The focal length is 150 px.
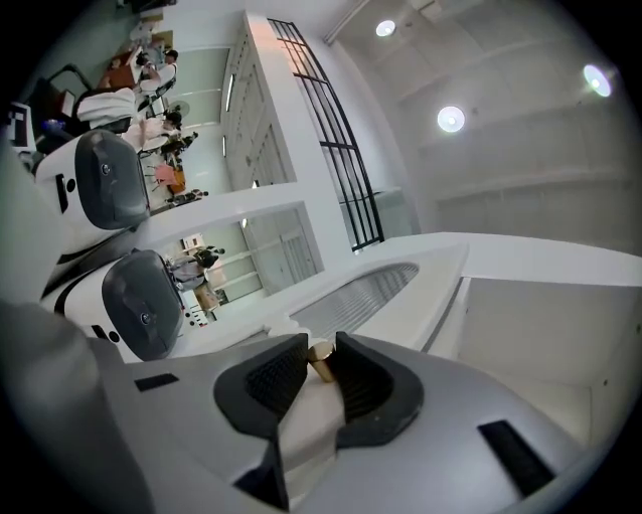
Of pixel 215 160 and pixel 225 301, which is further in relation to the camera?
pixel 225 301

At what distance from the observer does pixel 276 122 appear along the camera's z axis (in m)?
1.425

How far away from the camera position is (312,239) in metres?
1.643

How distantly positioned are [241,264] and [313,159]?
225.35 inches

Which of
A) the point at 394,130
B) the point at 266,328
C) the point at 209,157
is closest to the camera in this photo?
the point at 266,328

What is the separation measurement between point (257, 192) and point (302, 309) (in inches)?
52.16

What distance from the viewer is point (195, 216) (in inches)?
39.78

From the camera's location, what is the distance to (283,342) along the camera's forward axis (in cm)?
8.9

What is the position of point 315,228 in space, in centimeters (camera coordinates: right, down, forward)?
(-5.8, -29.7, 158.1)

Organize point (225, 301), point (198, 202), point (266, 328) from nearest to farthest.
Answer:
point (266, 328)
point (198, 202)
point (225, 301)

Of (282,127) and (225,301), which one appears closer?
(282,127)

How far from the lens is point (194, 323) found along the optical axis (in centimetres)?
240.5

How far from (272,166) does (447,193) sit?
4.319m

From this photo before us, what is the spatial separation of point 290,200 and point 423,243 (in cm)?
143.3

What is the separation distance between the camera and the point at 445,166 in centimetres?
291.2

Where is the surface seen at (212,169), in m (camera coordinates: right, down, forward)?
(-4.104, -3.346, 4.596)

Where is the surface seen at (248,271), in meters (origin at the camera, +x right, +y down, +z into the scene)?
(-3.161, 0.606, 6.192)

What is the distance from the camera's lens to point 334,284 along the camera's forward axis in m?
0.350

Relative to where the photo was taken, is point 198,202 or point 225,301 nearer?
point 198,202

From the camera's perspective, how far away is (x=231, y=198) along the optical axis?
1.162m

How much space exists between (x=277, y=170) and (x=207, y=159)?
4.691m

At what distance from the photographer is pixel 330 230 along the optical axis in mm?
1674

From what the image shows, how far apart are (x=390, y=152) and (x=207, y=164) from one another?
6.195 m
